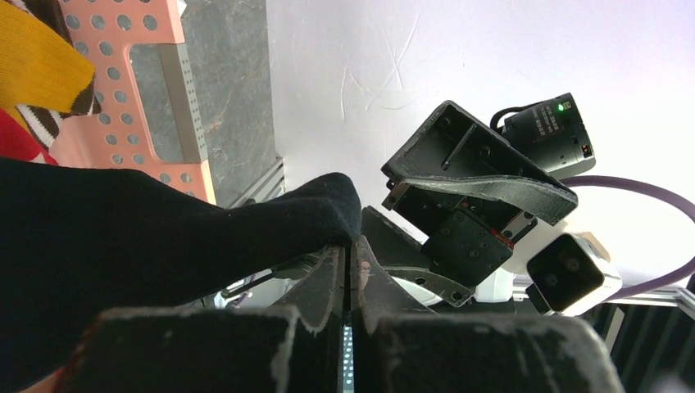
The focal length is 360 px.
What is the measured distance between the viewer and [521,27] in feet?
2.13

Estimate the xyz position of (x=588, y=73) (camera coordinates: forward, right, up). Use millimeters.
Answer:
(667, 447, 237)

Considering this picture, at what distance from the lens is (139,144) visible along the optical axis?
24.7 cm

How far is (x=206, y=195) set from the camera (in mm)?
267

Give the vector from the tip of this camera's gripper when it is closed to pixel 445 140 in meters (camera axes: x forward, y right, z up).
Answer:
(0.063, 0.057, 0.053)

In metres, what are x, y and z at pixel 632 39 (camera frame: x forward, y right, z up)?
(0.640, 0.510, 0.289)

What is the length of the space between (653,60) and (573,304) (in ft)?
2.20

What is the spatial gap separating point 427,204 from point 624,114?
0.66 m

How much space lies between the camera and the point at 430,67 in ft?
2.25

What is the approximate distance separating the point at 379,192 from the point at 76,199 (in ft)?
2.16

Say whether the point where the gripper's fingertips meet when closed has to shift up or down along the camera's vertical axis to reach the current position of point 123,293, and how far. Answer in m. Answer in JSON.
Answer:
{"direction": "down", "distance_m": 0.022}

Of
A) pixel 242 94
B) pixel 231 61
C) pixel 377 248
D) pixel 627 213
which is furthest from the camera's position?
pixel 627 213

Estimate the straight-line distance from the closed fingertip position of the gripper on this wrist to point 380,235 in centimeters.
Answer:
9.8

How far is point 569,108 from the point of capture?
0.27 m

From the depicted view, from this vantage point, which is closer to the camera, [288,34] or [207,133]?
[207,133]

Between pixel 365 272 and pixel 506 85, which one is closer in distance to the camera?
pixel 365 272

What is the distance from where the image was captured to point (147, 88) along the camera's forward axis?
0.756 ft

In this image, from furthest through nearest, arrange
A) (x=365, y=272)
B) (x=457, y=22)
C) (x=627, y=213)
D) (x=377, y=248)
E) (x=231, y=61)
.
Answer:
1. (x=627, y=213)
2. (x=457, y=22)
3. (x=231, y=61)
4. (x=377, y=248)
5. (x=365, y=272)

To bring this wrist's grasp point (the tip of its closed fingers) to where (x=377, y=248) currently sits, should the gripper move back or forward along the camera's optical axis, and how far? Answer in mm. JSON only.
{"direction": "forward", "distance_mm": 86}

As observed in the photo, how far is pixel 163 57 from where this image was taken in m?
0.22

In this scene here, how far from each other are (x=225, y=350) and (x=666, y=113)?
913mm

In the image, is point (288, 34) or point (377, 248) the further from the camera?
point (288, 34)

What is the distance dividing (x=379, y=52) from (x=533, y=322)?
28.05 inches

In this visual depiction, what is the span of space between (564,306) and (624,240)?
70.2 cm

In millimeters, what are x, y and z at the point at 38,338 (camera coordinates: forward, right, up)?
(136, -122, -55)

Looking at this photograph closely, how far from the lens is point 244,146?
0.56 meters

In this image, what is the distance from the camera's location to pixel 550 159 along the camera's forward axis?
0.27m
